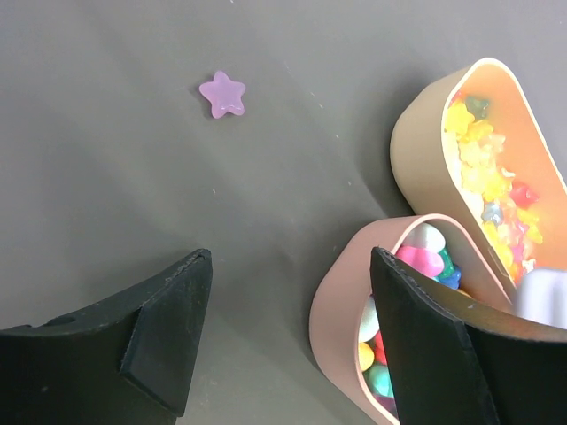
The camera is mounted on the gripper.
sideways offset the pink tray seen at (341,301) vs gripper
I need it in inches. Count right as positive. Answer: +0.9
The tan tray seen at (412,133) sideways from the fingers: how far, in inches? Positive means right. Answer: +2.7
The tan tray seen at (412,133) — how far ahead of the fingertips along the approach axis, in inches? Answer: 3.1
